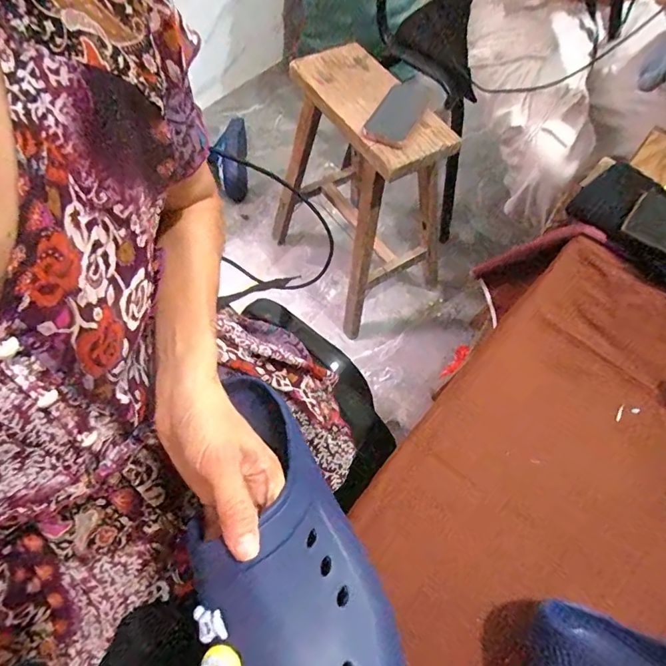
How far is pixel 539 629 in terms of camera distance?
308 mm

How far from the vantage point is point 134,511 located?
1.353 ft

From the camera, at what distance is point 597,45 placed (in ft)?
3.10

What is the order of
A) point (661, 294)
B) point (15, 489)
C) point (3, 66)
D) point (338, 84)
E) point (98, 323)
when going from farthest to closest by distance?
point (338, 84)
point (661, 294)
point (15, 489)
point (98, 323)
point (3, 66)

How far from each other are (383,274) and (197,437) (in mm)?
850

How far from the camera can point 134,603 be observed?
1.337 feet

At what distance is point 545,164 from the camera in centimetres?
87.2

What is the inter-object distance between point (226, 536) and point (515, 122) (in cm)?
95.1

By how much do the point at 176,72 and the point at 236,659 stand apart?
34.3 centimetres

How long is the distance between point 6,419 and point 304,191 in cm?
106.6

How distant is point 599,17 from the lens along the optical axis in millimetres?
946

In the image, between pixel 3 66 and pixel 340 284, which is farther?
pixel 340 284

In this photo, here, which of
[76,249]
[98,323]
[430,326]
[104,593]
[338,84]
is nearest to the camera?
[76,249]

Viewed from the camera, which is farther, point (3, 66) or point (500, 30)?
point (500, 30)

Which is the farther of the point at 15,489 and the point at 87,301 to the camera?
the point at 15,489

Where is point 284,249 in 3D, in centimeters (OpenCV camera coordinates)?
(-14.7, -25.2, 136.8)

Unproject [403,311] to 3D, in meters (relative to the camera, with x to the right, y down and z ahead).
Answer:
(0.201, -0.062, 1.302)

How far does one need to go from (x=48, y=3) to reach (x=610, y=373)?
513 mm

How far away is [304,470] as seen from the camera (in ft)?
1.12

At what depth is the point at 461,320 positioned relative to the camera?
4.143 ft

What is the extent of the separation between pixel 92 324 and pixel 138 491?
198 mm

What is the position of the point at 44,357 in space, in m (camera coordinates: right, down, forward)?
(-0.162, 0.014, 0.255)

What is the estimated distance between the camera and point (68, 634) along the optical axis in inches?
15.08
